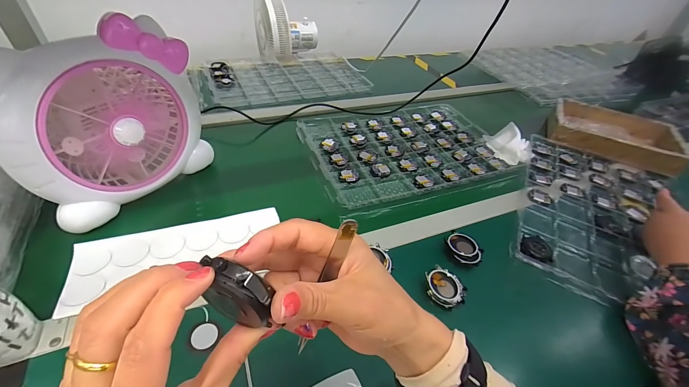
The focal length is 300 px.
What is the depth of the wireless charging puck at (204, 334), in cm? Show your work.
Edges: (190, 336), (218, 336)
Actual size ~ 3.3 cm
Size in the image = 218 - 190 = 28 px
Distance from the camera = focal length * actual size / size in the image = 300 * 3.3 / 28 = 35.4 cm
